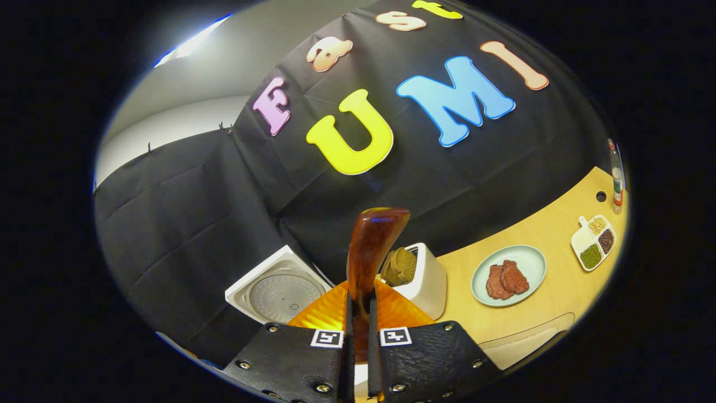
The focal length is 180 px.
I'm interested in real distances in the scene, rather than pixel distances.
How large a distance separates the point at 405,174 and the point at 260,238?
0.86m

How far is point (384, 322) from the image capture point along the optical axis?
7.5 cm

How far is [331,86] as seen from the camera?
634mm

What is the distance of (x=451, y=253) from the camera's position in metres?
0.56

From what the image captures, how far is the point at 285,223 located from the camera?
105.1 centimetres

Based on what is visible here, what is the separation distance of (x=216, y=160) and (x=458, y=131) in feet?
4.57

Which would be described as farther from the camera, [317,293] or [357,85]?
[357,85]

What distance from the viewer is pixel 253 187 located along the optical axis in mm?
1024

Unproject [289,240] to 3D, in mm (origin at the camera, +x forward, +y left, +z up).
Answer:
(1012, 426, -254)

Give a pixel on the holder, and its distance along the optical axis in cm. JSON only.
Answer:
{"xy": [427, 282], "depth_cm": 35.7}

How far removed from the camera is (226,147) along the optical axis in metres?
1.00

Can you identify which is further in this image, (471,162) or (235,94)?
(235,94)

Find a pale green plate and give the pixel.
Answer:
(531,255)

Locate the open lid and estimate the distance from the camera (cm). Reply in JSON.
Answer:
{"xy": [277, 291], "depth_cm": 35.1}

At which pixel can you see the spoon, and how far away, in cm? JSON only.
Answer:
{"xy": [372, 246], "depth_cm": 8.5}

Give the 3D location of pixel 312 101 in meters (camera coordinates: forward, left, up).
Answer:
(0.700, 0.224, 0.552)

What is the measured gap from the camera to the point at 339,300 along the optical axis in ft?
0.33

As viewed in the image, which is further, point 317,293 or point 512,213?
point 512,213

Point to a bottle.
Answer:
[615, 178]

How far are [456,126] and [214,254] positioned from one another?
4.113ft

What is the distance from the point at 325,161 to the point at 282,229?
0.56 m

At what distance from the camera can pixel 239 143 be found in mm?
1048
